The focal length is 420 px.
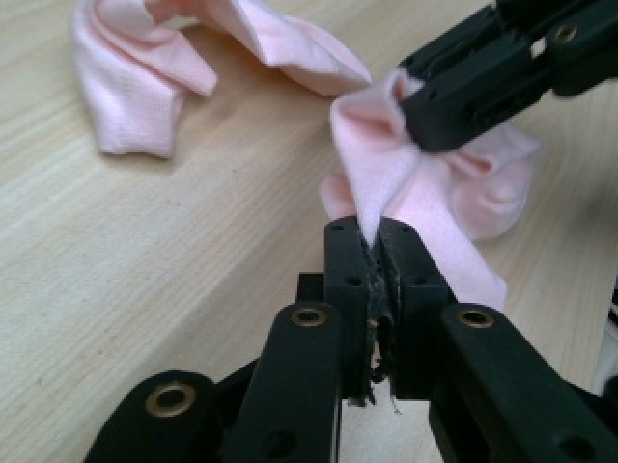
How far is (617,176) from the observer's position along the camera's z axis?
0.776 ft

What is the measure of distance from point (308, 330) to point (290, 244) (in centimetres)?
8.7

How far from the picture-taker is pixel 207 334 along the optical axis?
0.132 metres

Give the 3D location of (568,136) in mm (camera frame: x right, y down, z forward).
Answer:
(155, -57, 241)

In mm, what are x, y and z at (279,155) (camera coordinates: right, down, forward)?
(-12, -31, 174)

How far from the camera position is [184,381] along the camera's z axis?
0.207 ft

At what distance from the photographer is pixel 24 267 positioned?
0.418ft

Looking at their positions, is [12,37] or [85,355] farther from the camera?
[12,37]

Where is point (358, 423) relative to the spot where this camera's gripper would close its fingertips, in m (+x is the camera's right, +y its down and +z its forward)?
(0.000, 0.053, 0.019)

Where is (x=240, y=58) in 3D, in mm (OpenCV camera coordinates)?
(-31, -79, 194)

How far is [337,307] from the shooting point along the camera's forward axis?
0.081 metres

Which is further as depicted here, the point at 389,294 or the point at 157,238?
the point at 157,238

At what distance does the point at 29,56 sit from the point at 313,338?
165 millimetres

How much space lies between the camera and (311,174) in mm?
173

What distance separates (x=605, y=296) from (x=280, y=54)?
0.592 ft

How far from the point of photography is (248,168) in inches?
6.54

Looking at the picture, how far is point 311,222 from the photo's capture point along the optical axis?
16.3 centimetres

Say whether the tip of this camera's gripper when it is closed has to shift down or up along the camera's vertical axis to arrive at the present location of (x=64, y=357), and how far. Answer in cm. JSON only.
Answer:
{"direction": "down", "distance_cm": 2.8}

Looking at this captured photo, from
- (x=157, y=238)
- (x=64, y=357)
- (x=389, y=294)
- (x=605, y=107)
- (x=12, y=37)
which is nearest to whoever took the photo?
(x=389, y=294)

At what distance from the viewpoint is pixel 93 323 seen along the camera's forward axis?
125 millimetres

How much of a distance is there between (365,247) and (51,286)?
94 mm

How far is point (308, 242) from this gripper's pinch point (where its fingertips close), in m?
0.048

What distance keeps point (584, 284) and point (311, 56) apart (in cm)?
15.9

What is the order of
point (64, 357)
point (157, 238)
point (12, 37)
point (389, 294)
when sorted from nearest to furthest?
1. point (389, 294)
2. point (64, 357)
3. point (157, 238)
4. point (12, 37)

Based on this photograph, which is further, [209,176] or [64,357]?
[209,176]

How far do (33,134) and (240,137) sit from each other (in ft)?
0.234

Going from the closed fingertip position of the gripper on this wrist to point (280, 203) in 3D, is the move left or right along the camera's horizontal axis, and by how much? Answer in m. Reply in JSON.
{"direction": "left", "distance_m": 0.026}
